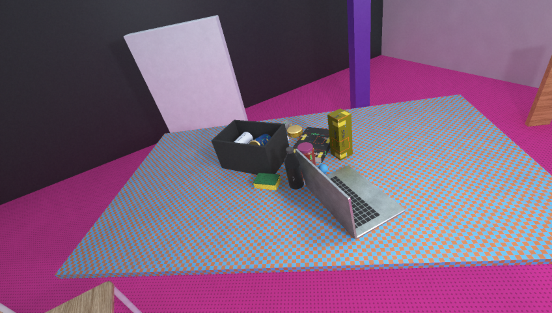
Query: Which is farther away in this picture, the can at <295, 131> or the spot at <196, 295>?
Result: the spot at <196, 295>
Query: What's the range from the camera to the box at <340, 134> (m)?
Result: 1.17 m
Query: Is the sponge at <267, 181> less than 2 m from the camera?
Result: yes
